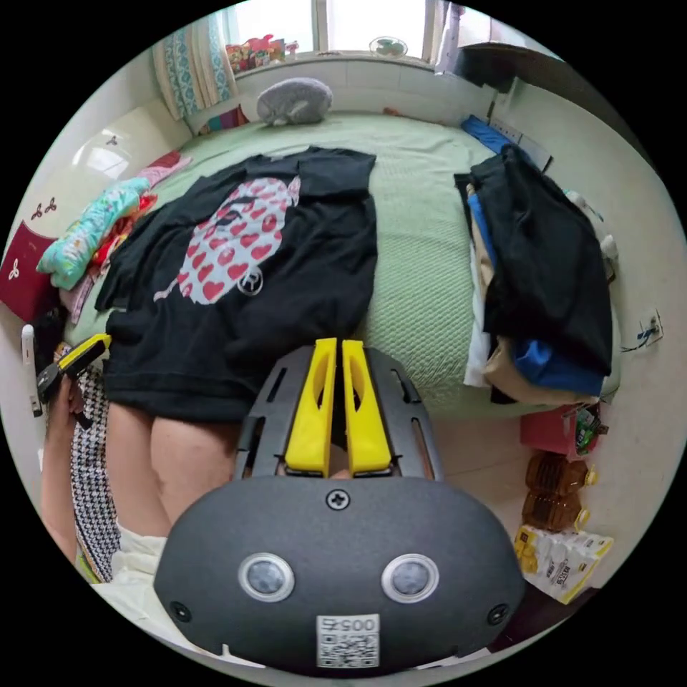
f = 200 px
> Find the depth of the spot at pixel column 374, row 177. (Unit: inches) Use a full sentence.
The spot at pixel column 374, row 177 is at a depth of 13.4 in.
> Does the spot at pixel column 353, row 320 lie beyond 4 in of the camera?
Yep.
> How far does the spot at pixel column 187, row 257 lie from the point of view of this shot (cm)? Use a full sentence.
The spot at pixel column 187, row 257 sits 29.5 cm from the camera.
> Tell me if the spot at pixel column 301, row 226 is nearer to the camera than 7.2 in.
Nope.
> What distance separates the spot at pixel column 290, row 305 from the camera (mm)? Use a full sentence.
The spot at pixel column 290, row 305 appears at a camera distance of 243 mm.
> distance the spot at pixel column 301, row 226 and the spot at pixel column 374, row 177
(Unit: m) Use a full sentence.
The spot at pixel column 374, row 177 lies at a distance from the spot at pixel column 301, row 226 of about 0.224 m.
